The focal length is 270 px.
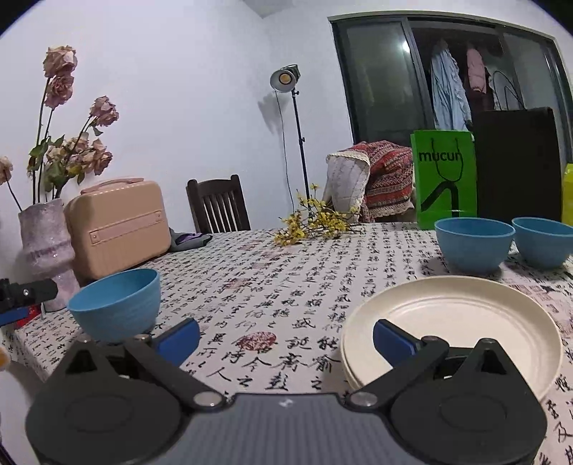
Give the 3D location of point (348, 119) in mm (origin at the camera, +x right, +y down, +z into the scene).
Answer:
(493, -1124, 1903)

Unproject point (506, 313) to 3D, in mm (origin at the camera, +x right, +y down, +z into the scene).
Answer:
(228, 58, 203)

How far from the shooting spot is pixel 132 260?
67.3 cm

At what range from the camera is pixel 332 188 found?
131.7 cm

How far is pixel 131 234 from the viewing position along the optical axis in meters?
0.665

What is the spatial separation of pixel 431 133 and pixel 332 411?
2.457ft

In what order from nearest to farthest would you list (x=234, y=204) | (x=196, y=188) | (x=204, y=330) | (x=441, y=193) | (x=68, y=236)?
(x=204, y=330)
(x=68, y=236)
(x=441, y=193)
(x=196, y=188)
(x=234, y=204)

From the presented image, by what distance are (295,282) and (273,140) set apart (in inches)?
71.40

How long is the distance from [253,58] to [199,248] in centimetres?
177.4

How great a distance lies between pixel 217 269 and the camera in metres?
0.577

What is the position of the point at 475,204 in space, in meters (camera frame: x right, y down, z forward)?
(0.523, -0.151, 0.596)

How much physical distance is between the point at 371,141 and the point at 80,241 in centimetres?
212.8

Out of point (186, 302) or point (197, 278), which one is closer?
point (186, 302)

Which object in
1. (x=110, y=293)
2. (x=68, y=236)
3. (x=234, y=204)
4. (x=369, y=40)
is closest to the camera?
(x=110, y=293)

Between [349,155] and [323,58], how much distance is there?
126.3 centimetres

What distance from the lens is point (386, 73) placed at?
1.751 meters

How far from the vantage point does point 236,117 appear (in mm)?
1512

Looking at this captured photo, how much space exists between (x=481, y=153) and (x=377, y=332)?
0.704 m

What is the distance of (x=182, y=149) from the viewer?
3.580 ft

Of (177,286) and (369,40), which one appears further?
(369,40)

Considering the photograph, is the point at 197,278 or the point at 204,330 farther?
the point at 197,278

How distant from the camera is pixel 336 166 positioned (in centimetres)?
130.3

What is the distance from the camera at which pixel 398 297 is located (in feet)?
0.890
